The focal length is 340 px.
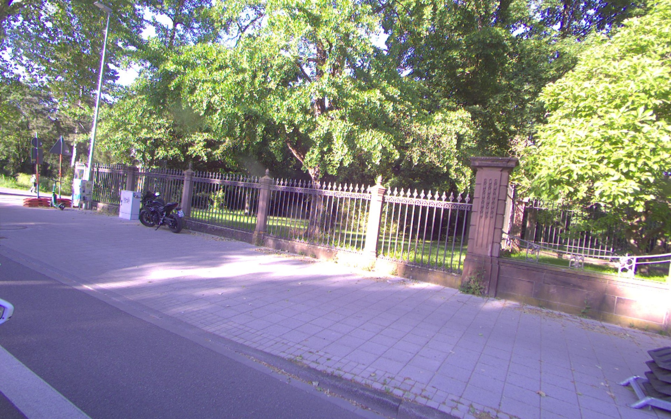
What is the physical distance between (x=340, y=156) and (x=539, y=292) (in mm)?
5369

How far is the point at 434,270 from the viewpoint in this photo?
7.66 metres

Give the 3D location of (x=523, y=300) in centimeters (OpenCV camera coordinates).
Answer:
(363, 153, 671)

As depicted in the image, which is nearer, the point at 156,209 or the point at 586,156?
the point at 586,156

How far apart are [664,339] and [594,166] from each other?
292cm

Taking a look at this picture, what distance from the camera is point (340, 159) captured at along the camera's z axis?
9.02 m

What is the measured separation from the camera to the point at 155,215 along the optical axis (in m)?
11.1

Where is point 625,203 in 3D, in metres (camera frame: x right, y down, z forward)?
(4.10, -0.22, 4.90)

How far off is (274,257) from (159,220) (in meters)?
4.52

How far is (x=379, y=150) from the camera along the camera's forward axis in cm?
867

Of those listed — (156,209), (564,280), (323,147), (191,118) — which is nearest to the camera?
(564,280)

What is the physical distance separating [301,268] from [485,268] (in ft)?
12.9

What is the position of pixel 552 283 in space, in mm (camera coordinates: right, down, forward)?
(4047, 1169, 6489)

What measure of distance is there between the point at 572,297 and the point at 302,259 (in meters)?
5.84

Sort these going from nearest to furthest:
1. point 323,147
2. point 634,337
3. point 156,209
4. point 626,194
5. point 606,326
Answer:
point 626,194, point 634,337, point 606,326, point 323,147, point 156,209

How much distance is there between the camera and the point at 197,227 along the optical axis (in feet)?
38.6

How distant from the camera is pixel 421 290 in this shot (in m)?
6.93

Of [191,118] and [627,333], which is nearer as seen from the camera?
[627,333]

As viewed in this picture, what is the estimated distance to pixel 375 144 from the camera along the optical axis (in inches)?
346

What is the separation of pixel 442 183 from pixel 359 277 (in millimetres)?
16663

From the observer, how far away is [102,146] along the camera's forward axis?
59.8 feet

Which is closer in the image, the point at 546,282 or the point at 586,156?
the point at 586,156

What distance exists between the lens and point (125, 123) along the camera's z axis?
53.4 ft
